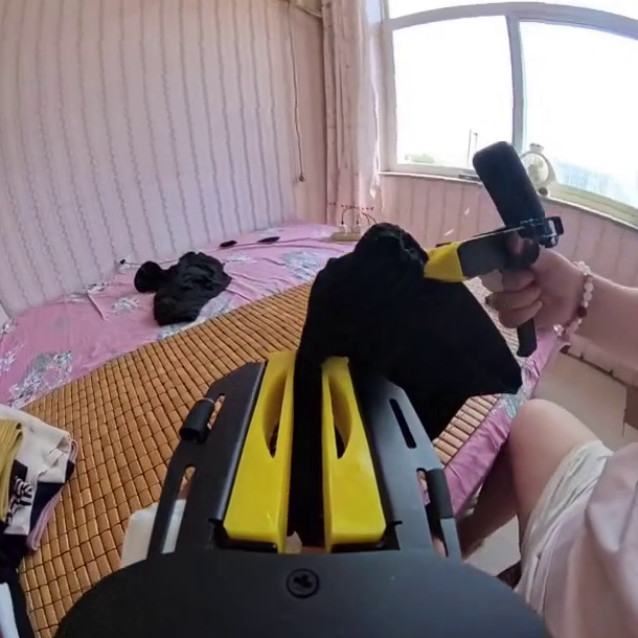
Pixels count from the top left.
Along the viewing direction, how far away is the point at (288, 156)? 233.6 cm
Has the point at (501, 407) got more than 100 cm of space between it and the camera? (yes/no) No
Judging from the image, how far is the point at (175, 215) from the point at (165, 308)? 120.3 cm
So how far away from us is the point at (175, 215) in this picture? 194.2 cm
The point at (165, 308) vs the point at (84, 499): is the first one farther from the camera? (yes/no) Yes
